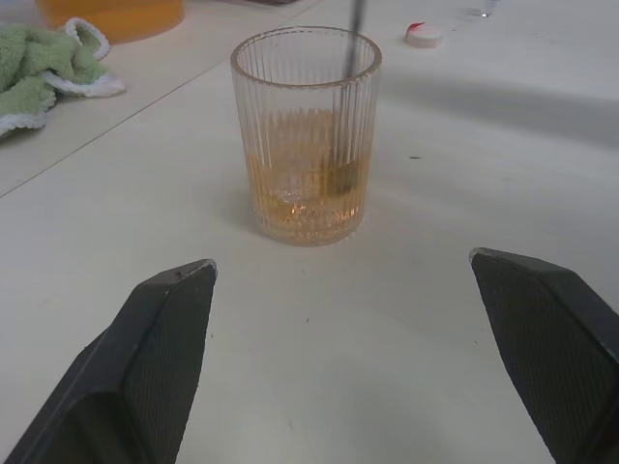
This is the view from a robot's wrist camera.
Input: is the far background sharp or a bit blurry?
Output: a bit blurry
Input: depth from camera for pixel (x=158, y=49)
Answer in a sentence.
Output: Pixel (x=158, y=49) has a depth from the camera of 41.5 centimeters.
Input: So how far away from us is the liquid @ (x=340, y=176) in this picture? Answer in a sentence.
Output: The z-distance from the camera to the liquid @ (x=340, y=176) is 19.3 centimeters.
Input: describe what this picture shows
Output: A ribbed glass with amber liquid and a thin stick-like object in it stands on a white surface, with two dark gripper fingers in the foreground and a green cloth at the upper left.
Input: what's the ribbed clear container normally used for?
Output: holding drinks
